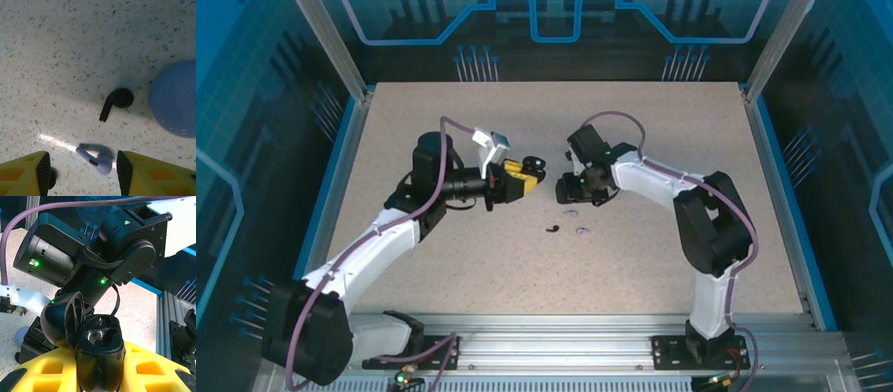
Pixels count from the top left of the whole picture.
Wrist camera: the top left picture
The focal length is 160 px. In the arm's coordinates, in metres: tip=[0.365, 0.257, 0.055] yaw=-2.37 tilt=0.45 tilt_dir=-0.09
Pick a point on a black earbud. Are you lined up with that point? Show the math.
Black earbud: pixel (117, 102)
Going straight down, the gripper lands at: (98, 134)
Error right in the image ≈ 0.016 m
Error up in the image ≈ 0.029 m
Image right, in the arm's axes = (cos(yaw), sin(yaw)) = (cos(-2.37), sin(-2.37)) = (-0.717, -0.697)
Image up, in the arm's axes = (-sin(yaw), cos(yaw)) = (0.697, -0.717)
Move = error right · image right + error up · image up = 0.016 · (-0.717, -0.697) + 0.029 · (0.697, -0.717) = (0.009, -0.032) m
Target = tip + move = (0.365, 0.257) + (0.009, -0.032) = (0.374, 0.225) m
Length of the move = √(0.009² + (-0.032)²) = 0.033 m
Lined up (within 0.02 m)? 0.033 ≥ 0.02, so no
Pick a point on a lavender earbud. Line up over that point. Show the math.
Lavender earbud: pixel (96, 159)
Going straight down, the gripper lands at: (98, 134)
Error right in the image ≈ 0.000 m
Error up in the image ≈ -0.017 m
Image right, in the arm's axes = (cos(yaw), sin(yaw)) = (cos(-2.37), sin(-2.37)) = (-0.717, -0.697)
Image up, in the arm's axes = (-sin(yaw), cos(yaw)) = (0.697, -0.717)
Move = error right · image right + error up · image up = 0.000 · (-0.717, -0.697) + (-0.017) · (0.697, -0.717) = (-0.012, 0.012) m
Target = tip + move = (0.365, 0.257) + (-0.012, 0.012) = (0.353, 0.269) m
Length of the move = √((-0.012)² + 0.012²) = 0.017 m
Lined up before the move (within 0.02 m)? 0.017 < 0.02, so yes
